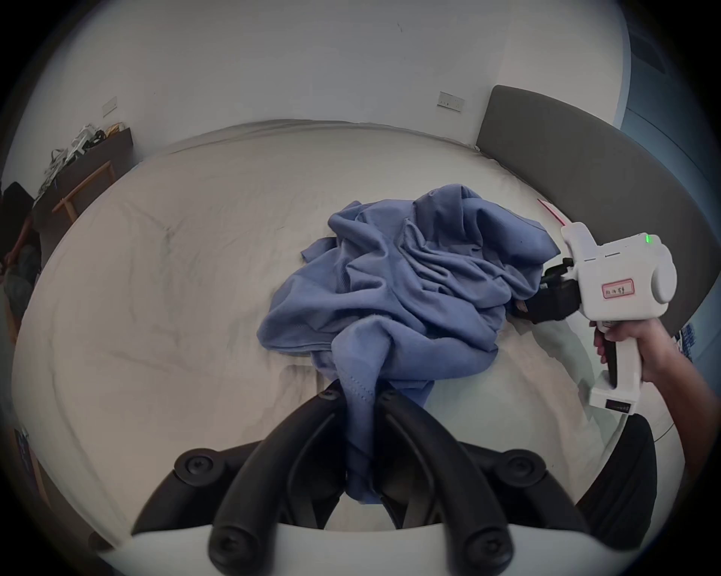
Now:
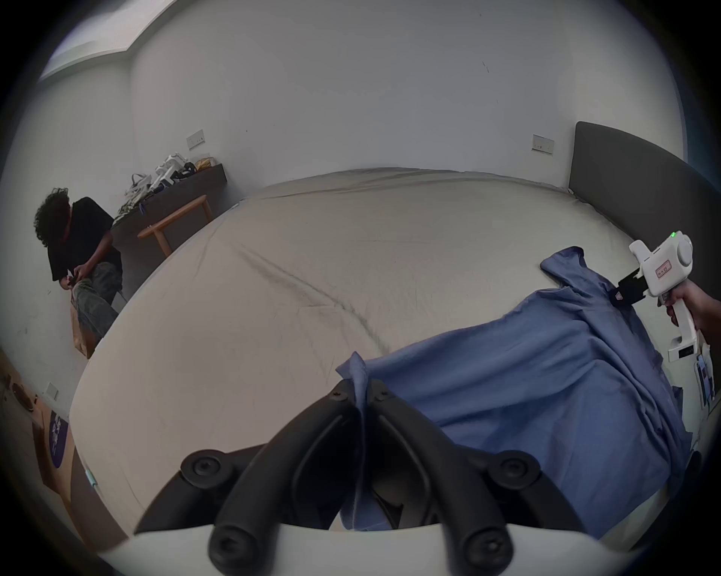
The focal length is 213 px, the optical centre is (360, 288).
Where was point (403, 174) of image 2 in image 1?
[292, 124]
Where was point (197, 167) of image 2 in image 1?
[107, 133]
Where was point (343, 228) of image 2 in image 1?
[202, 170]
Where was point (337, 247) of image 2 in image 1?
[188, 185]
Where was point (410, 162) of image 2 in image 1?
[304, 114]
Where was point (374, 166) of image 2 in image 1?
[269, 119]
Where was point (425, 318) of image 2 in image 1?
[219, 224]
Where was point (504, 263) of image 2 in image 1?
[330, 181]
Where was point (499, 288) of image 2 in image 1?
[307, 198]
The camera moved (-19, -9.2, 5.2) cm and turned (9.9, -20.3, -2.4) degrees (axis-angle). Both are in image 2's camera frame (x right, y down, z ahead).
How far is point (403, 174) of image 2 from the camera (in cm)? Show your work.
Match in image 1: (292, 124)
Lens distortion: too large to triangulate
Estimated depth ≈ 91.7 cm
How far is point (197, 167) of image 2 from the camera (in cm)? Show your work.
Match in image 1: (107, 133)
Lens distortion: too large to triangulate
Estimated depth ≈ 94.3 cm
